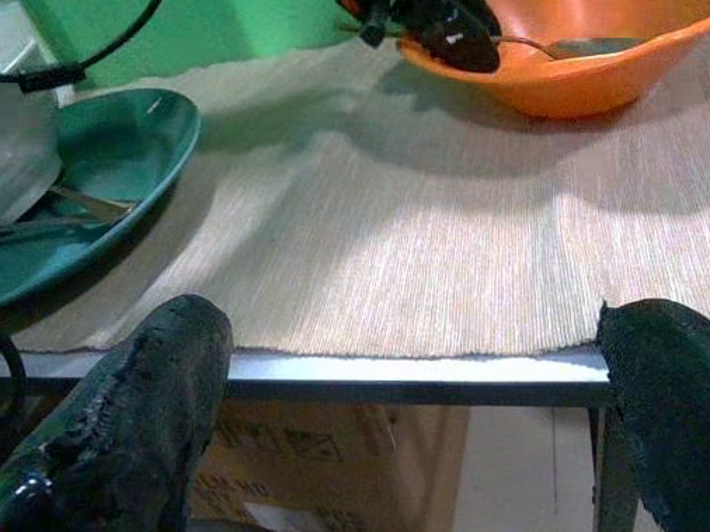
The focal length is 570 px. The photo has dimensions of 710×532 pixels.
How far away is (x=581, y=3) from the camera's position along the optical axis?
0.347 metres

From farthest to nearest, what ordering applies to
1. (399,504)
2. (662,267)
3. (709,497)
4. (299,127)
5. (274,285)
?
(399,504)
(299,127)
(274,285)
(662,267)
(709,497)

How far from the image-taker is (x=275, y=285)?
27.4cm

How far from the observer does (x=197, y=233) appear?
0.324 m

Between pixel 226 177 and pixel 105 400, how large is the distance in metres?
0.306

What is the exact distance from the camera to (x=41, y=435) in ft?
0.206

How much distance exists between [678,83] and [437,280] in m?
0.187

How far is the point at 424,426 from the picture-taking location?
0.662 metres

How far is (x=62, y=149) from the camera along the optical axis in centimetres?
41.6

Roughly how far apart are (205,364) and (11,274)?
0.985 feet

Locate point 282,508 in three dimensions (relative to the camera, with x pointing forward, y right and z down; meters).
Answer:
(0.691, -0.088, 0.295)

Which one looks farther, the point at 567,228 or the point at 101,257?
the point at 101,257

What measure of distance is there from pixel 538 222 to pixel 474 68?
0.105 metres

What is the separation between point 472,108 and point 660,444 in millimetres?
295

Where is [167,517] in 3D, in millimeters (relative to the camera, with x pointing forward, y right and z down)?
(70, -23, 31)

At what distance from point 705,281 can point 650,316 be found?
15.3 centimetres

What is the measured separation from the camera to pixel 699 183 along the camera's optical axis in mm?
248

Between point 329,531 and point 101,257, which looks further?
point 329,531

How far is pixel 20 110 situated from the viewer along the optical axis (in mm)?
347

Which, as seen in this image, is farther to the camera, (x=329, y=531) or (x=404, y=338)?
(x=329, y=531)

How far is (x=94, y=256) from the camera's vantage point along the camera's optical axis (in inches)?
11.34

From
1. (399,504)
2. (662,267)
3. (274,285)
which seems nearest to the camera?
(662,267)

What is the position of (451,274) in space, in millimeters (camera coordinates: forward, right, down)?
(248, 42, 4)
